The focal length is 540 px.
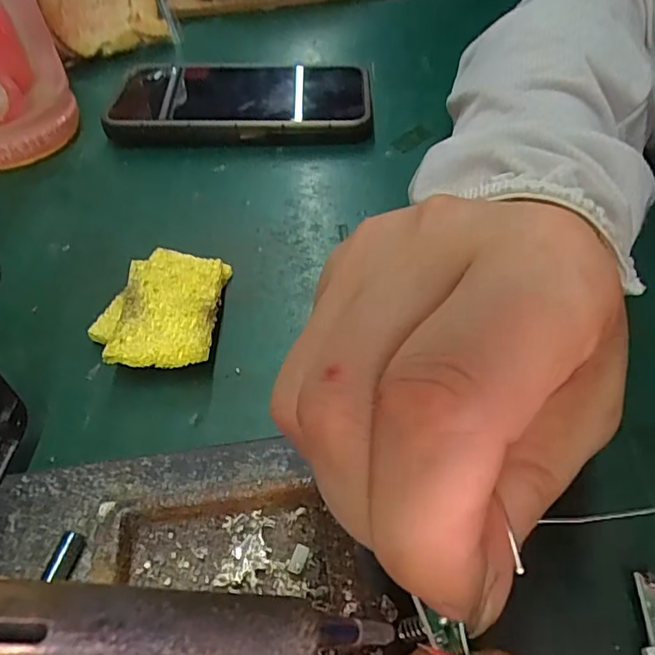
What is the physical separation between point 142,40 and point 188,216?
205 millimetres

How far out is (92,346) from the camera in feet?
0.728

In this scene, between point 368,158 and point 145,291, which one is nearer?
point 145,291

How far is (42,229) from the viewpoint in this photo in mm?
275

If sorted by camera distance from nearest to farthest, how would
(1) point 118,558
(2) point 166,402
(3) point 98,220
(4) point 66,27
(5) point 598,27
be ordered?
(1) point 118,558 < (2) point 166,402 < (5) point 598,27 < (3) point 98,220 < (4) point 66,27

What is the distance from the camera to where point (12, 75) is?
0.277m

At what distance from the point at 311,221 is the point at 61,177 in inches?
5.87

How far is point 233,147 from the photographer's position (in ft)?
1.021

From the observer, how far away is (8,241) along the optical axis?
26.9 centimetres

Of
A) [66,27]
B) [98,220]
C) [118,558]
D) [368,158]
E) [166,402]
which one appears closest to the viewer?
[118,558]

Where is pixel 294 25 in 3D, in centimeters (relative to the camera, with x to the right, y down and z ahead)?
(-2.6, -24.4, 43.6)

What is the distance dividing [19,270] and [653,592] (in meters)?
0.276

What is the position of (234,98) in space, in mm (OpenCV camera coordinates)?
(-55, -136, 321)

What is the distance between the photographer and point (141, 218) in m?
0.276

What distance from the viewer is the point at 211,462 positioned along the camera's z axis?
176 mm

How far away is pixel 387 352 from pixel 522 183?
0.313ft

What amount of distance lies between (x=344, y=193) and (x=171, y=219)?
90mm

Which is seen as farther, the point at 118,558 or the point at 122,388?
the point at 122,388

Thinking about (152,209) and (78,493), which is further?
(152,209)

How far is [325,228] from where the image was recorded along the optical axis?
264 millimetres

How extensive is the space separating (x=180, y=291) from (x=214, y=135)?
0.126m

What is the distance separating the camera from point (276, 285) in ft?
0.801

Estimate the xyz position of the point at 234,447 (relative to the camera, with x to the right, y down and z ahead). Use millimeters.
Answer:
(-31, 40, 179)
